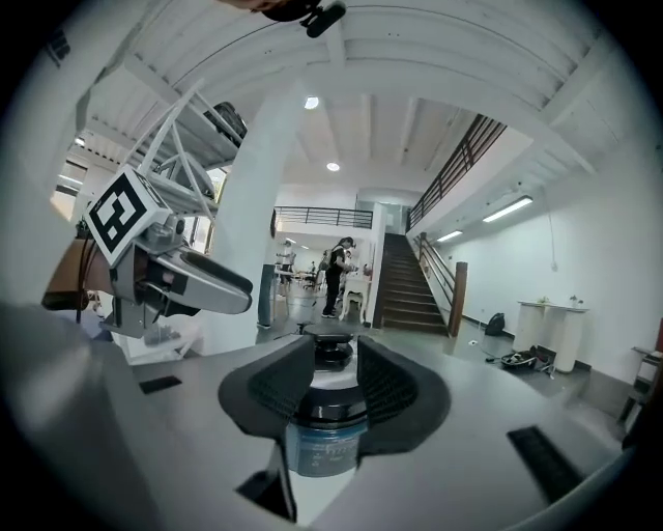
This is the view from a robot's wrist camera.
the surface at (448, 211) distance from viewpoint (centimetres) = 281.7
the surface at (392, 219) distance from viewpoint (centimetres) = 701.8
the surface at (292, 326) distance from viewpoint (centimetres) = 228.0
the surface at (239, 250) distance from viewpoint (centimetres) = 75.6
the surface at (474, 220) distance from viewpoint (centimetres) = 310.6
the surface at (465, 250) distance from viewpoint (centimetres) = 371.2
